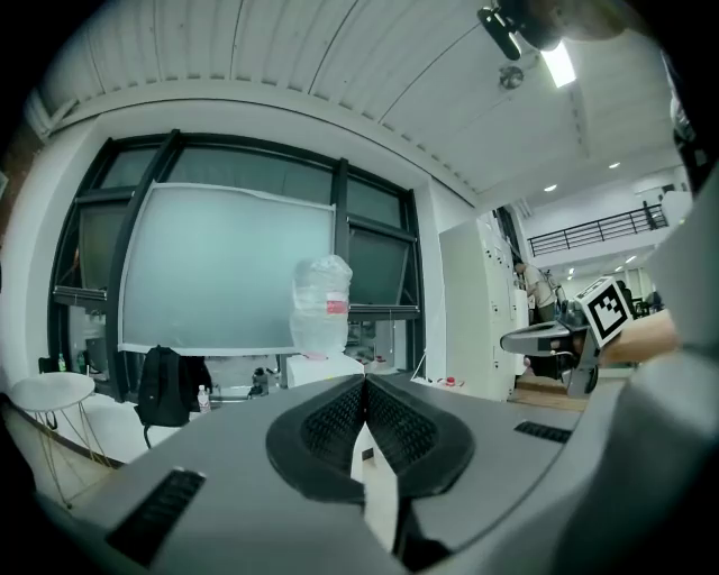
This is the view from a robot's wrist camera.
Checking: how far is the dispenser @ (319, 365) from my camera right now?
66.9 centimetres
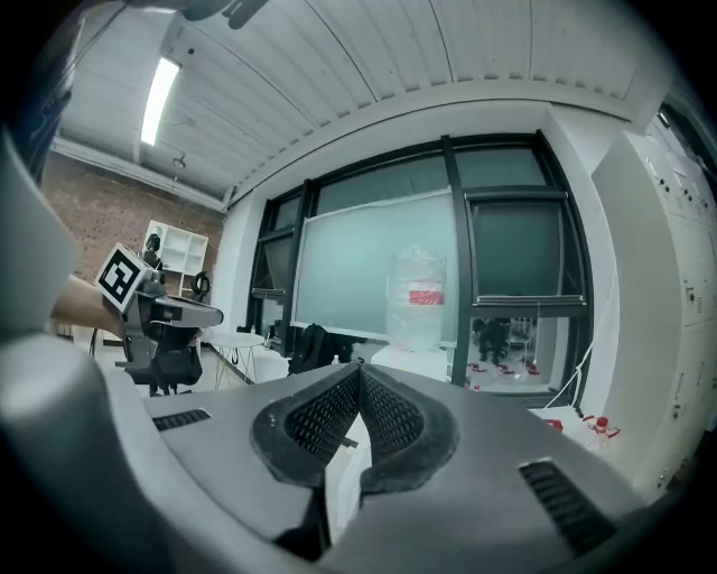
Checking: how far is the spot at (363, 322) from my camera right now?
144.2 centimetres
